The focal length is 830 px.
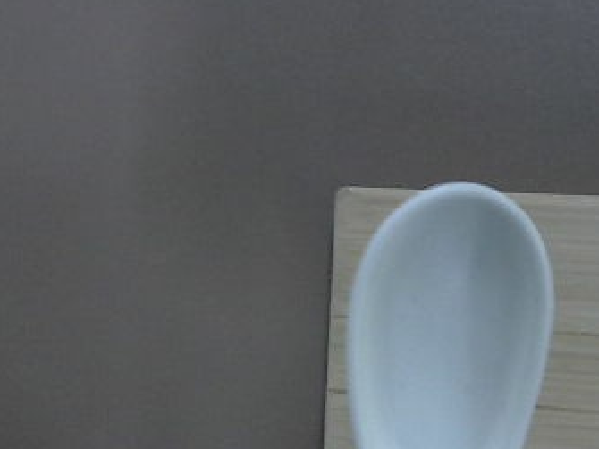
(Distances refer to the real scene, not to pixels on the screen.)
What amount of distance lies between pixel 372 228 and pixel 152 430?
0.103 m

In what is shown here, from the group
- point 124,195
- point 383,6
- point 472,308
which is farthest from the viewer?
point 124,195

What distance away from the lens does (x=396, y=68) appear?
0.273m

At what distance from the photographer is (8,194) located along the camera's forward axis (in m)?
0.306

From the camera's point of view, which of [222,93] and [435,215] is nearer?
[435,215]

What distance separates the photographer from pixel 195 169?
289 mm

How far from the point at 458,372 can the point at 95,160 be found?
180 millimetres

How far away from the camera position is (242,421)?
283 millimetres

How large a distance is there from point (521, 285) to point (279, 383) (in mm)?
132

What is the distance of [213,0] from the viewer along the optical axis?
0.949 feet

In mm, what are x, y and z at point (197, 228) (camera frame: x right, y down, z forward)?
(-35, 1, 289)

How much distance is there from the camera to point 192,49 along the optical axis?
291 millimetres

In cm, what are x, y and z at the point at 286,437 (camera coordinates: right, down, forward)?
(-0.4, 7.0, 27.9)

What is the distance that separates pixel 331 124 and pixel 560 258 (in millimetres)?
87

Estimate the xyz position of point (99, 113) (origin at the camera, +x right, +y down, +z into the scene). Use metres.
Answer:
(-0.071, -0.039, 0.298)

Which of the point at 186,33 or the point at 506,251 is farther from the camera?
the point at 186,33

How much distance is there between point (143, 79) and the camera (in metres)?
0.295

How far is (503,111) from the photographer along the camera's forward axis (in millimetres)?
265

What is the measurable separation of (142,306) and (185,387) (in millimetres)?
31

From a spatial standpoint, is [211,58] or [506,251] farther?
[211,58]

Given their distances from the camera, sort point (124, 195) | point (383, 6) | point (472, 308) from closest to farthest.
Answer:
1. point (472, 308)
2. point (383, 6)
3. point (124, 195)

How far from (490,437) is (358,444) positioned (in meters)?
0.025

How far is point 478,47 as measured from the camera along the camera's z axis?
0.267m
